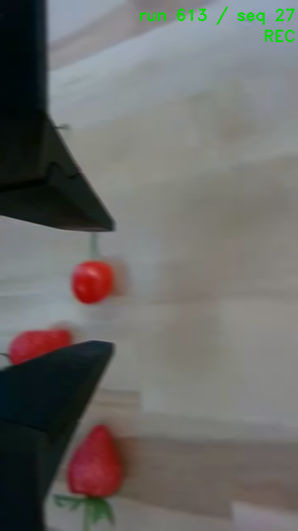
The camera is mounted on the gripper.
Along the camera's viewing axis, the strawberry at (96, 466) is 15.2cm out.
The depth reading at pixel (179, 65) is 14.5cm.
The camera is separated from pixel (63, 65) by 17.2cm.
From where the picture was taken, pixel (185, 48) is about 14.4cm away.
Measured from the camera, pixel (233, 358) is 13.8cm away.
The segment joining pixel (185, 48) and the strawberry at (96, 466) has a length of 23.8cm.
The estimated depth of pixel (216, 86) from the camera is 13.8cm.
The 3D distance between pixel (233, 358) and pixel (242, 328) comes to 1.6cm.
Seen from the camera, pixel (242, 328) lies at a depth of 13.6cm.
